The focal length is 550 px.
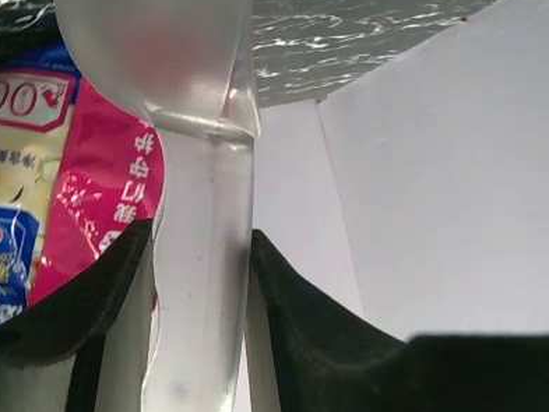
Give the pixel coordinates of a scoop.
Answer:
(173, 9)

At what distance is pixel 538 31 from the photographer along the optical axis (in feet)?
1.972

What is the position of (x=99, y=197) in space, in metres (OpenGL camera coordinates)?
(-0.127, 0.006, -0.388)

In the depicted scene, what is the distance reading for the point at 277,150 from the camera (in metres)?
1.038

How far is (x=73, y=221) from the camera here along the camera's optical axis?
38.2 cm

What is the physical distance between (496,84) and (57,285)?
1.784 feet

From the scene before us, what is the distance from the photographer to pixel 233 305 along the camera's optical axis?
12.5cm

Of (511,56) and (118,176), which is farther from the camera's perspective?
(511,56)

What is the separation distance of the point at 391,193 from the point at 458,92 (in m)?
0.232

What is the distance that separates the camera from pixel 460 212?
2.572 ft

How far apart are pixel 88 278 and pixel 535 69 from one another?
2.059 feet

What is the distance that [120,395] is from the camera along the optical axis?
0.272 ft

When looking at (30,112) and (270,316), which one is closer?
(270,316)

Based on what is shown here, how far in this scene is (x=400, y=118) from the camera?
0.850 m

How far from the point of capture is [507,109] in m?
0.666

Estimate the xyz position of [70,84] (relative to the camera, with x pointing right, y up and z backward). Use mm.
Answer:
(-148, 88, -377)

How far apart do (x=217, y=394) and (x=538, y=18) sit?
23.71 inches

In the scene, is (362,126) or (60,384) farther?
(362,126)
